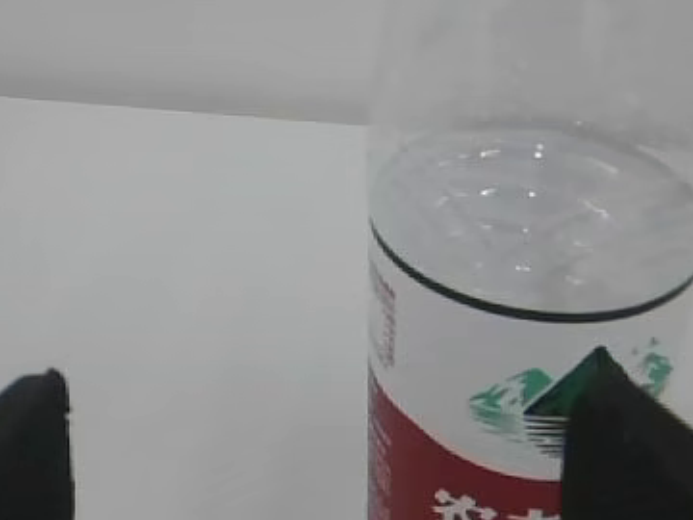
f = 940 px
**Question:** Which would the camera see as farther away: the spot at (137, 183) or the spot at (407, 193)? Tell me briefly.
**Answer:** I think the spot at (137, 183).

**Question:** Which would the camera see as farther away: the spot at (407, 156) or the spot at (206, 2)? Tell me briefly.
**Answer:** I think the spot at (206, 2).

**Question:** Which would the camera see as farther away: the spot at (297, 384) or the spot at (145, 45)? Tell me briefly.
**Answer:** I think the spot at (145, 45).

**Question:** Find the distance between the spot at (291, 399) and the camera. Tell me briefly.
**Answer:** Looks like 0.313 metres.

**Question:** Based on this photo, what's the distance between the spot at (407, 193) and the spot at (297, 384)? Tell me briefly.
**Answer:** Close to 0.165 metres.

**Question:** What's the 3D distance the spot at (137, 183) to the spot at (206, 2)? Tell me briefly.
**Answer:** They're about 0.096 metres apart.

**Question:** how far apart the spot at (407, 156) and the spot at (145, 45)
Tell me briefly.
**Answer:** I get 0.330 metres.

